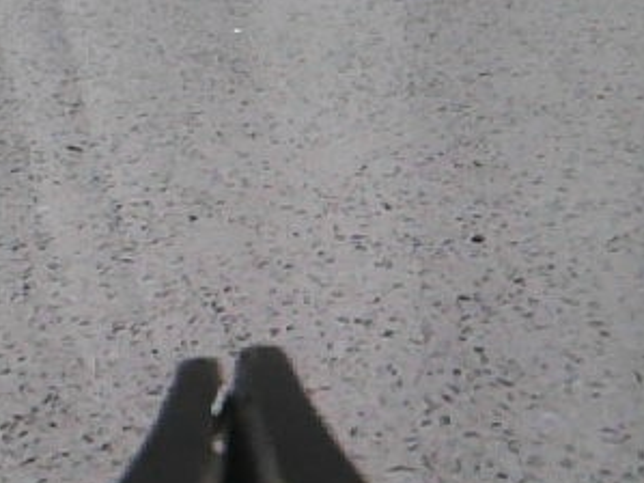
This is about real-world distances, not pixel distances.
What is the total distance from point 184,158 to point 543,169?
4.03 inches

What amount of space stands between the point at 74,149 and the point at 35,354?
0.10m

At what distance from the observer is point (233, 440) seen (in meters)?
0.09

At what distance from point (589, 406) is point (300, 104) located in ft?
0.49

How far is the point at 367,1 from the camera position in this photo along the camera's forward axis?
1.339 feet

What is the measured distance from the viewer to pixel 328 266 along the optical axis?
264mm

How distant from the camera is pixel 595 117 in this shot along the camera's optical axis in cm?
32.4

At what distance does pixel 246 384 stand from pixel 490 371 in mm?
135

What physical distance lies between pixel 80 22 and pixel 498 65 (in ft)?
0.53

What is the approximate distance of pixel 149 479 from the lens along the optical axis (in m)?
0.09

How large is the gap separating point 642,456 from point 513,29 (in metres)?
0.20

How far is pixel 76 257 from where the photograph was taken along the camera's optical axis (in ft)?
0.89

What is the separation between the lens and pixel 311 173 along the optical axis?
0.30 meters

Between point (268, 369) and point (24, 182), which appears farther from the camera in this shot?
point (24, 182)

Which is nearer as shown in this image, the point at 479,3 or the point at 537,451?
the point at 537,451

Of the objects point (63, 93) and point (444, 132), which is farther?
point (63, 93)

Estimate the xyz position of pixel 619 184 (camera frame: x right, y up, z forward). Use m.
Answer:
(0.079, 0.016, 0.292)

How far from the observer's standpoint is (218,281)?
26.0cm

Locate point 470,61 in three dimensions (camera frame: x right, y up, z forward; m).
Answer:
(0.050, 0.061, 0.360)

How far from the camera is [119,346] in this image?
0.24m

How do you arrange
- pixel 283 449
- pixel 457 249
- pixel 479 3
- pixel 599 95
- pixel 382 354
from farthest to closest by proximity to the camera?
pixel 479 3 > pixel 599 95 > pixel 457 249 > pixel 382 354 > pixel 283 449

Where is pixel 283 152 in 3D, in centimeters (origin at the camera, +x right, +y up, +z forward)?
(-1.1, 2.6, 31.3)

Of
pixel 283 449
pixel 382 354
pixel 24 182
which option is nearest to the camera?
pixel 283 449
